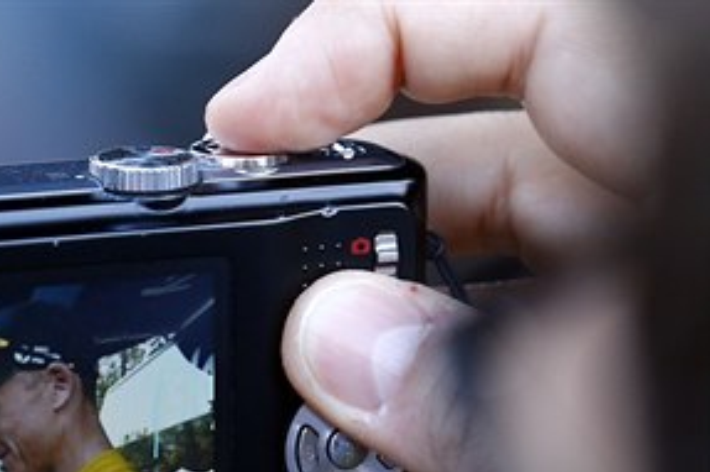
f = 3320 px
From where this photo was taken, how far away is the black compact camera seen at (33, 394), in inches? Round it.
18 inches
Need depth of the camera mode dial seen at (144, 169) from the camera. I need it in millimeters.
467 millimeters
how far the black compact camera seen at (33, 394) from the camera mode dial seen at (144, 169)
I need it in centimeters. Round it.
4 centimeters
